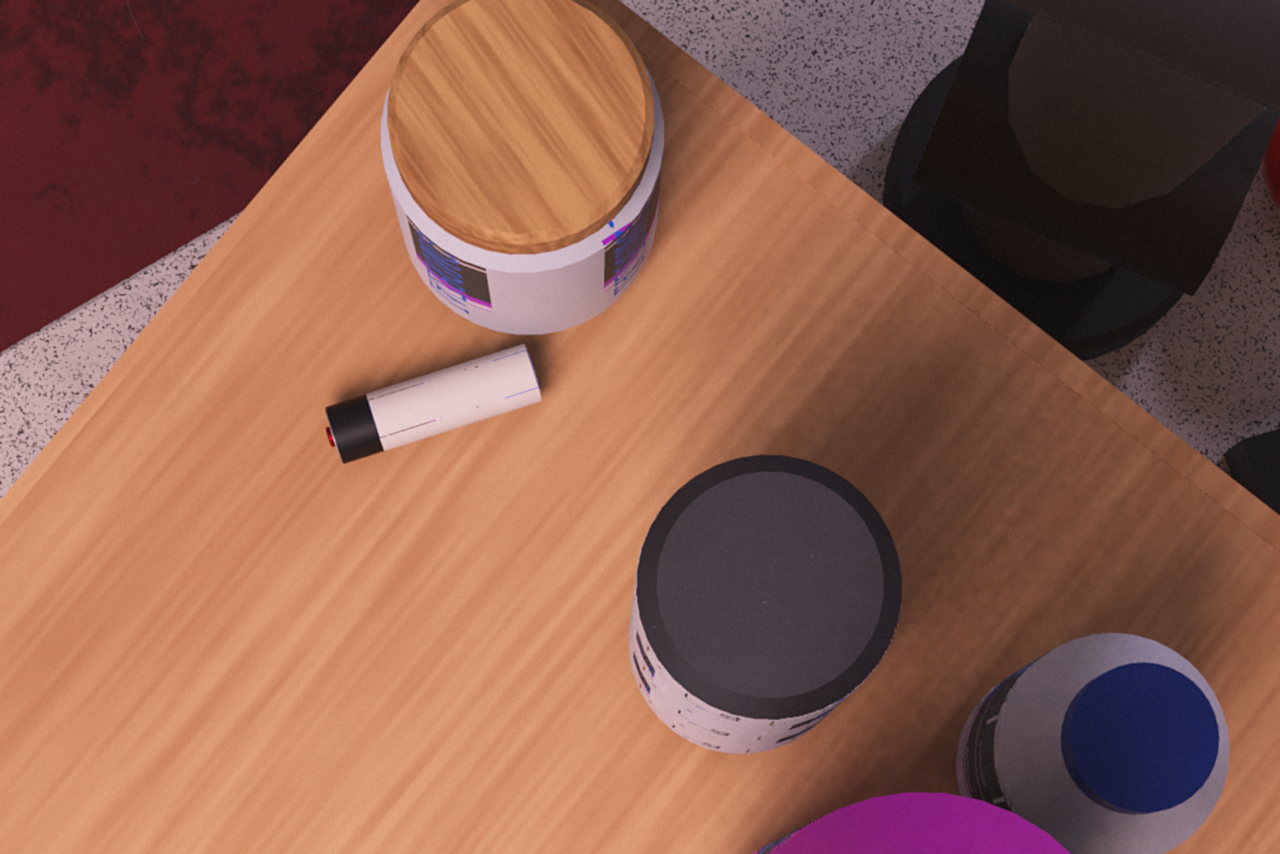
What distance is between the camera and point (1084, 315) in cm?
122.4

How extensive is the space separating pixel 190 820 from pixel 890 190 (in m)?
0.532

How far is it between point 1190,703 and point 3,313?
4.950ft

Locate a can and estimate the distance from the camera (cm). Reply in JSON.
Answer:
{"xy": [761, 602], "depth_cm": 65.0}

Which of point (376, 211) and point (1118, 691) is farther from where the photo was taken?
point (376, 211)

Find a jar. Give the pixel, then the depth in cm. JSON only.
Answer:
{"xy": [524, 161], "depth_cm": 69.6}

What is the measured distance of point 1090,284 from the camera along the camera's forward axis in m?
1.226

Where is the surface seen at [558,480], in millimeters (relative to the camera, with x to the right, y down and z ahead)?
(-20, 13, 788)

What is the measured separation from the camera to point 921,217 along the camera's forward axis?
4.031ft

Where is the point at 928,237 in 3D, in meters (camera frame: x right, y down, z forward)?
(0.108, -0.071, 1.227)

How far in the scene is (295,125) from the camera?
6.872 ft

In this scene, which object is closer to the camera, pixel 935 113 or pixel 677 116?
pixel 677 116

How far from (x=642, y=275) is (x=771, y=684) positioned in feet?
0.571

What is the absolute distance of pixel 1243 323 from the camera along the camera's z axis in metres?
1.260

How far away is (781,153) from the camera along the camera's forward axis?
0.801 meters

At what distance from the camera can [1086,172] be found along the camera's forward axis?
102.0 centimetres

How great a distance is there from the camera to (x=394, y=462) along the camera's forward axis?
2.587ft

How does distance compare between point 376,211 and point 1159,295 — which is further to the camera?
point 1159,295

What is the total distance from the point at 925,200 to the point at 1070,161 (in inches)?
8.23
